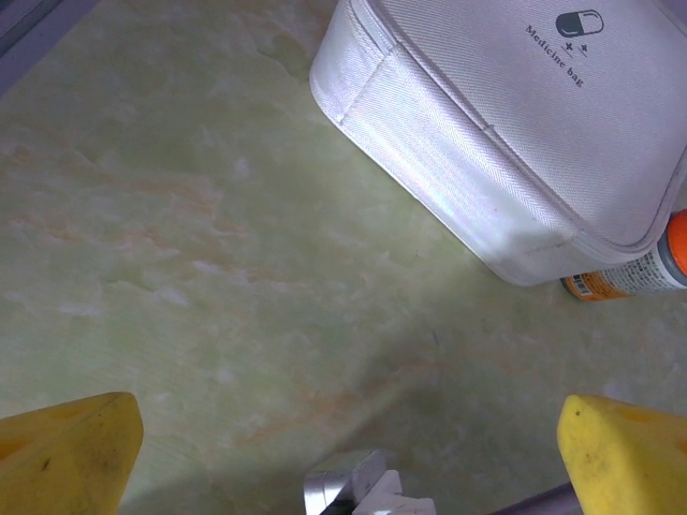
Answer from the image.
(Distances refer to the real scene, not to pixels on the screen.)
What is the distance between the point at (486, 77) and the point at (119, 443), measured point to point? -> approx. 25.2 centimeters
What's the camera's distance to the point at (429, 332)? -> approx. 30.2 centimeters
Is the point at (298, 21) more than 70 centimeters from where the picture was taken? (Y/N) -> N
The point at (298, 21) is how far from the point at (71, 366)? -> approx. 28.0 centimeters
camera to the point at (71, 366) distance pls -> approx. 22.3 centimeters
